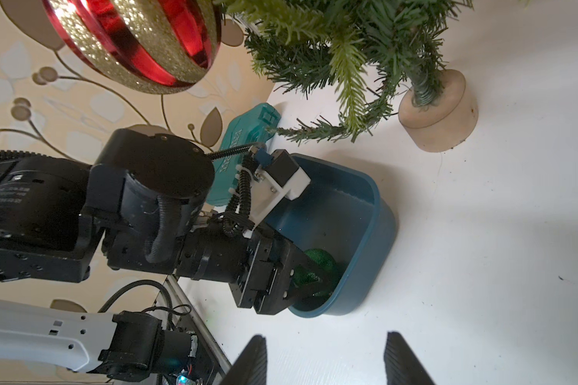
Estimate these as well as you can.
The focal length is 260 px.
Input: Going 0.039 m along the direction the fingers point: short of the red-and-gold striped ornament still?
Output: yep
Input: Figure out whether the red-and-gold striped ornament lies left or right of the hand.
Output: left
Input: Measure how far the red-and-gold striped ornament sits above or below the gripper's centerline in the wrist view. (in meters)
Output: up: 0.103 m
